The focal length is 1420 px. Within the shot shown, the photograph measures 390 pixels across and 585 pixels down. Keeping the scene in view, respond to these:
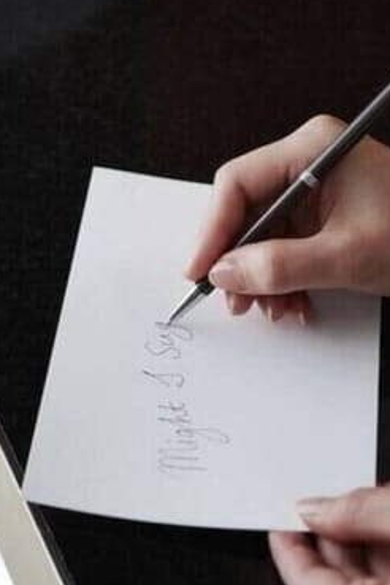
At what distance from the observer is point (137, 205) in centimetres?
82

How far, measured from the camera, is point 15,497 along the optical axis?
71 centimetres

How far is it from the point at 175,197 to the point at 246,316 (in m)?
0.09

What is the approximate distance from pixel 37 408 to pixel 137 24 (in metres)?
0.30

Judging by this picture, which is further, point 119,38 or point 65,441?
point 119,38

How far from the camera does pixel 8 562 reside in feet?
2.35

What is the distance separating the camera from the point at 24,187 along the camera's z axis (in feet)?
2.71

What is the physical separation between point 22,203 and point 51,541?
22 centimetres

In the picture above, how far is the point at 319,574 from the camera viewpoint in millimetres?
661

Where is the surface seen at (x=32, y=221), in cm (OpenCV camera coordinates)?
(-9, -4, 81)

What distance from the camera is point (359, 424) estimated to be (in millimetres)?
732

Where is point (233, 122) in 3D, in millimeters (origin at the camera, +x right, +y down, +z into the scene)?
(24, -104, 866)

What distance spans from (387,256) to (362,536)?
16cm

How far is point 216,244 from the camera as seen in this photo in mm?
769

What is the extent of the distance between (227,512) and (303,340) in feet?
0.38

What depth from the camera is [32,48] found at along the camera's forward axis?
0.90m

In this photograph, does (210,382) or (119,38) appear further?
(119,38)

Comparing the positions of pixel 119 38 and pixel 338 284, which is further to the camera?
pixel 119 38

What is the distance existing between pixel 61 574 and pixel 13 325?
15cm

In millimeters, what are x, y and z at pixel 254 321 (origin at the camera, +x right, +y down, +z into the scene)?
(32, 15, 775)

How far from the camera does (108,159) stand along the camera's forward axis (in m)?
0.84
